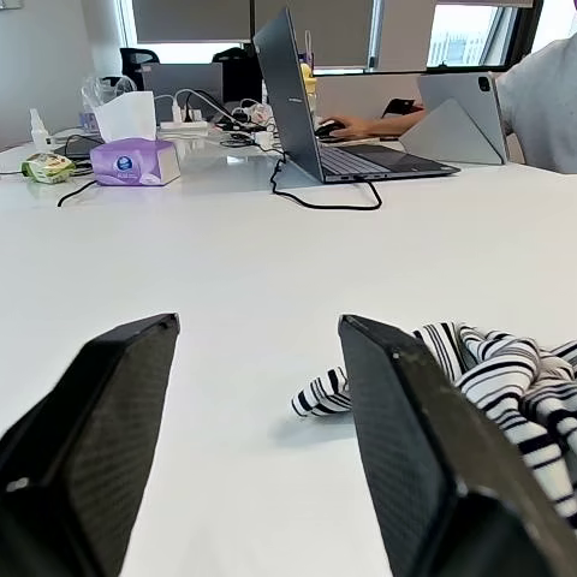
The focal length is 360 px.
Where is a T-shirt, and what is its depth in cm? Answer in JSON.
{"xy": [575, 123], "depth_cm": 73.7}
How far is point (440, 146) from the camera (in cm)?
75.6
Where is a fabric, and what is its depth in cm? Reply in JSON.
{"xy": [570, 403], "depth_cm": 13.3}
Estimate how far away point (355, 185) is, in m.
0.585
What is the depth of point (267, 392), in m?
0.203
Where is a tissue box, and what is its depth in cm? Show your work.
Position in the image: (131, 161)
Edges: (135, 138), (135, 185)
Span in the image = 185 - 138 = 47 px
Actual span ~ 7.3 cm
Depth = focal length * actual span / span in the image = 360 * 7.3 / 47 = 55.9 cm
